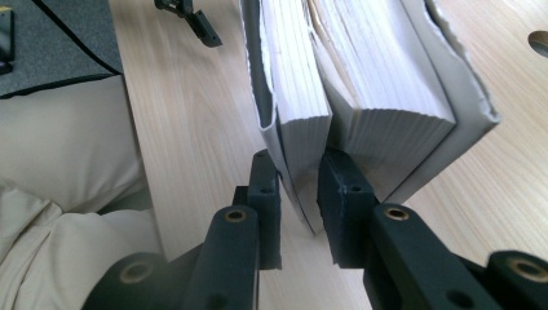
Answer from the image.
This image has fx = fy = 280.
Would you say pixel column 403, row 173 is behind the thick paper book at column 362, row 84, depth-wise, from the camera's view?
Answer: Yes.
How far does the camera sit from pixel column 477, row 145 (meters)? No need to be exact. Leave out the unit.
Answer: 0.30
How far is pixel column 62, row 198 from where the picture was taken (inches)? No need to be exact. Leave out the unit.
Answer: 15
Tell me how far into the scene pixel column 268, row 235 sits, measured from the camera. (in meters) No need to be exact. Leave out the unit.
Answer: 0.08
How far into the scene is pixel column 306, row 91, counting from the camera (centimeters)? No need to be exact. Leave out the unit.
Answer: 8
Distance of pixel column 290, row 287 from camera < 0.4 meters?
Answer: Yes.
